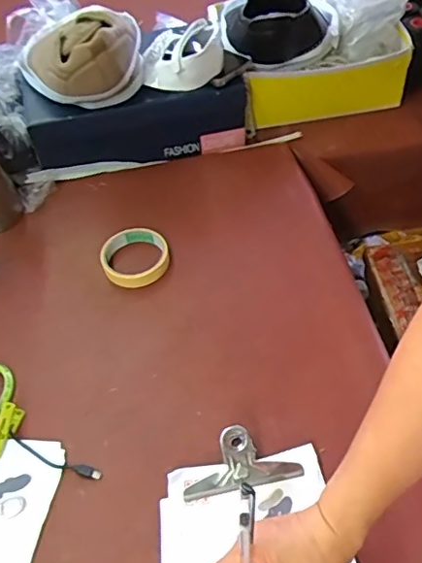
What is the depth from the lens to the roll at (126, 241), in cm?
73.1
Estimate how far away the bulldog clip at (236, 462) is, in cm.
54.4
